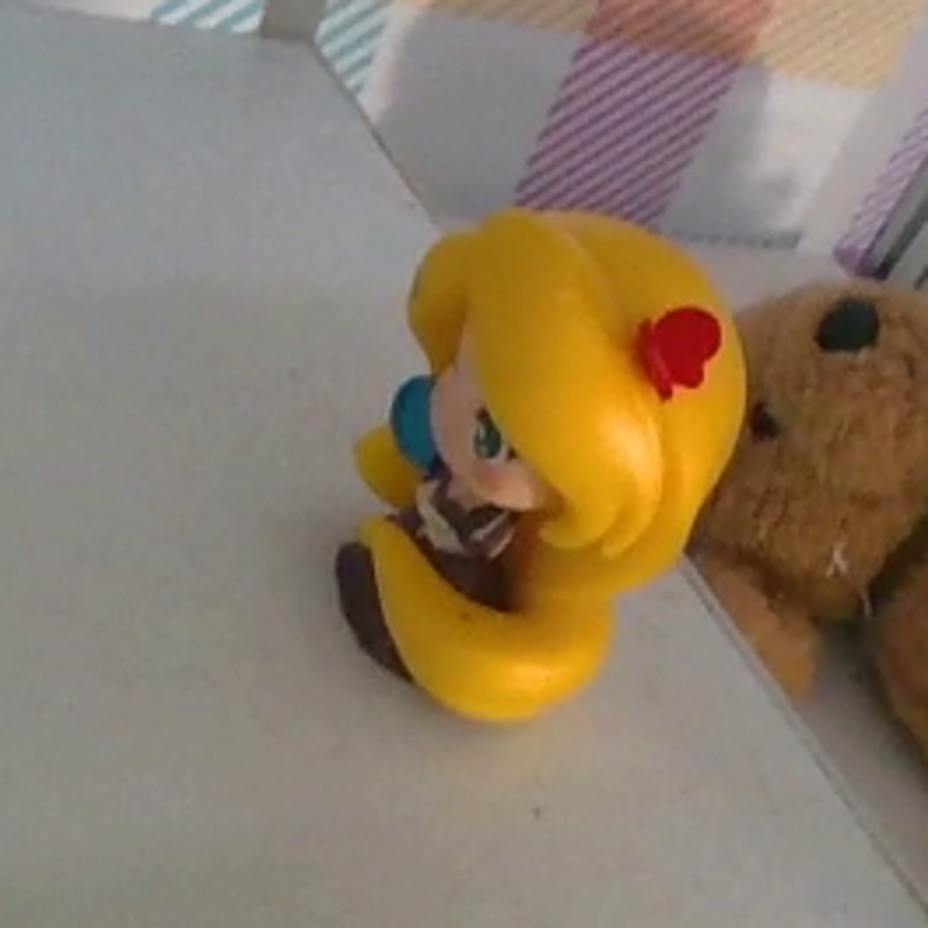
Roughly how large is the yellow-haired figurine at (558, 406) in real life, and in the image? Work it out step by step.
True size ≈ 5.4 cm
Edges: (456, 707), (621, 223)
Apparent size = √((621 − 456)² + (707 − 223)²) = 511 px
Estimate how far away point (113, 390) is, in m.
0.171
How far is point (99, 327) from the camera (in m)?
0.178
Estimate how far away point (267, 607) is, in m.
0.156
